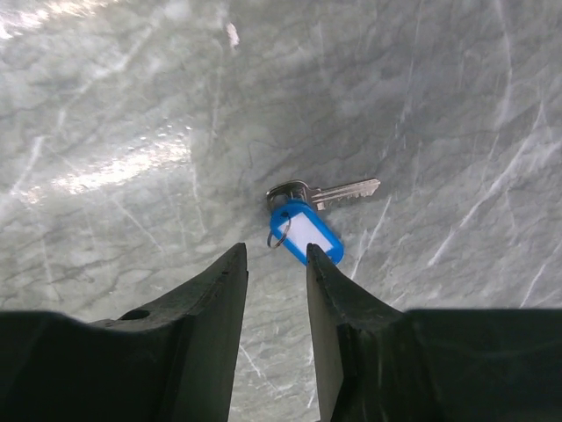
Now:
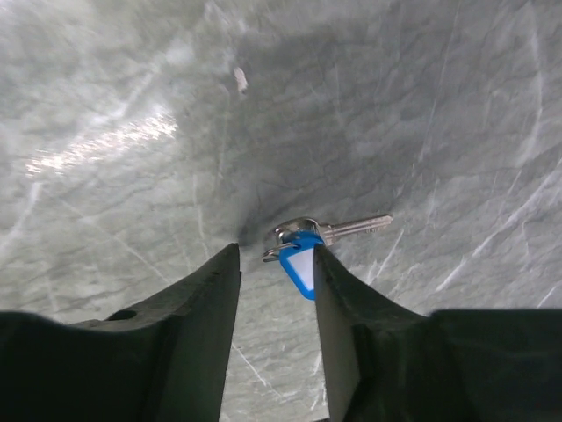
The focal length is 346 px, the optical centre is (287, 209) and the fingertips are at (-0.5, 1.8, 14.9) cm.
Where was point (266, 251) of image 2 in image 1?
[258, 216]
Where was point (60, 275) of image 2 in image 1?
[56, 240]
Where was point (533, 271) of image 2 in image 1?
[521, 245]
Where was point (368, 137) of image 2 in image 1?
[352, 96]
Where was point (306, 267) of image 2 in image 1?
[296, 235]
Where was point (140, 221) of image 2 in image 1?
[136, 181]
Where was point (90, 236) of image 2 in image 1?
[88, 196]
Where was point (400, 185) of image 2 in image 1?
[385, 147]
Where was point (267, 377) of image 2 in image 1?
[261, 366]
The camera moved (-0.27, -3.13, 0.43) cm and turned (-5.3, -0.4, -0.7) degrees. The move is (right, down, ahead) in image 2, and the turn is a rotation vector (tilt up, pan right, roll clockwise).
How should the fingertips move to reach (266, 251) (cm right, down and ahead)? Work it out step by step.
Match in image 1: (258, 216)
Lens distortion: small
With the camera's turn undone = (258, 216) rotated by (5.3, 0.4, 0.7) degrees = (260, 184)
Shift in y = 184 − 251 = -67 px
Pixels from centre = 184 − 209 = -25 px
Depth = (focal length × move down − pixels from centre × move ahead) / shift = (346 × (-3.13) − (-25) × 0.43) / (-67) = (-1082.98 − (-10.75)) / (-67) = -1072.23 / (-67) = 16.0 cm
Right of the camera = (x − centre x) × depth / focal length = (266 − 287) × 16.0 / 346 = -1.0 cm
Down from the camera = (y − centre y) × depth / focal length = (251 − 209) × 16.0 / 346 = 1.9 cm
From the fingertips = (right, down, depth) − fingertips = (-1.0, 1.9, 16.0) − (-0.5, 1.8, 14.9) = (-0.5, 0.1, 1.1) cm
Would closing now pinch that exact spot? maybe
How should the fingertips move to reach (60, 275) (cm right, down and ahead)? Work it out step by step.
Match in image 1: (56, 240)
Lens distortion: small
With the camera's turn undone = (56, 240) rotated by (5.3, 0.4, 0.7) degrees = (60, 205)
Shift in y = 205 − 275 = -70 px
Pixels from centre = 205 − 209 = -4 px
Depth = (focal length × move down − pixels from centre × move ahead) / shift = (346 × (-3.13) − (-4) × 0.43) / (-70) = (-1082.98 − (-1.72)) / (-70) = -1081.26 / (-70) = 15.4 cm
Right of the camera = (x − centre x) × depth / focal length = (60 − 287) × 15.4 / 346 = -10.1 cm
Down from the camera = (y − centre y) × depth / focal length = (275 − 209) × 15.4 / 346 = 2.9 cm
From the fingertips = (right, down, depth) − fingertips = (-10.1, 2.9, 15.4) − (-0.5, 1.8, 14.9) = (-9.6, 1.1, 0.5) cm
Would closing now pinch that exact spot? no
